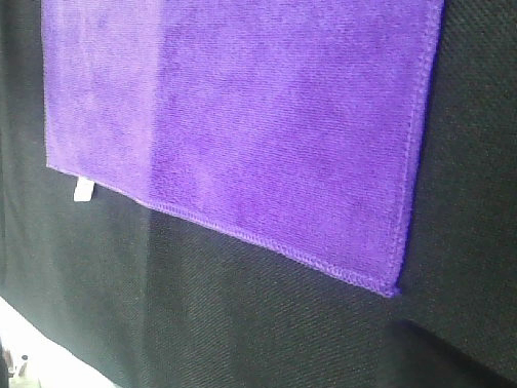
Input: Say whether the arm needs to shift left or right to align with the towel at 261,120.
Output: Right.
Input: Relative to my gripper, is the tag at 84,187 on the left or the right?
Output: Left.
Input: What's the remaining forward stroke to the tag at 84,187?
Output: 29.2 centimetres.
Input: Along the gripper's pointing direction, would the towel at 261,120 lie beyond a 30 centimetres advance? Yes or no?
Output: No.
